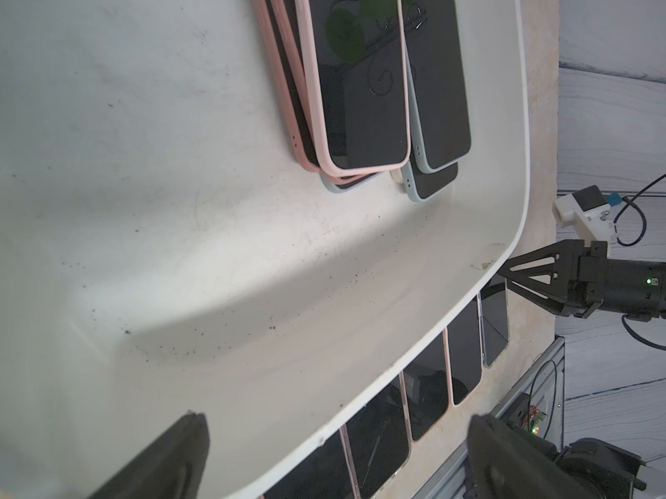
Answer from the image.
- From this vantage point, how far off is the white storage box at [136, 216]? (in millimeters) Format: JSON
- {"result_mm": 142}
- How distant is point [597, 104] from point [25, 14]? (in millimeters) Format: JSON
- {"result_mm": 723}
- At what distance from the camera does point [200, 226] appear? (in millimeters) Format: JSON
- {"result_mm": 161}
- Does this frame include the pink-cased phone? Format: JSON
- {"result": true}
